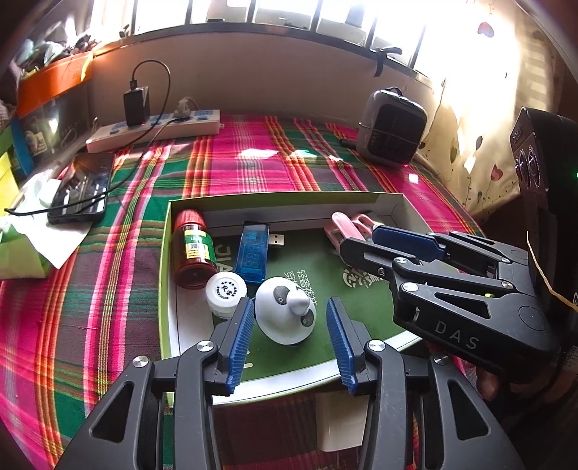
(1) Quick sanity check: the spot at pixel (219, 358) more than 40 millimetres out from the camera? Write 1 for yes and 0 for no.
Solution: 1
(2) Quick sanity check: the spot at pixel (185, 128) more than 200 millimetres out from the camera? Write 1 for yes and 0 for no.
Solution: 1
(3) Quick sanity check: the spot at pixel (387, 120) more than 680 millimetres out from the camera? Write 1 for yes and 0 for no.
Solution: 0
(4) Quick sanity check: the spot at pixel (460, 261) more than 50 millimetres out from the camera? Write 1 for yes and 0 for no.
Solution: 1
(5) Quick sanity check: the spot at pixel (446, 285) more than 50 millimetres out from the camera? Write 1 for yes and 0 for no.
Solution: 1
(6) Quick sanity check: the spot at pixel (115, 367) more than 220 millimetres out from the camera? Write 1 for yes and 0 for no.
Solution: 0
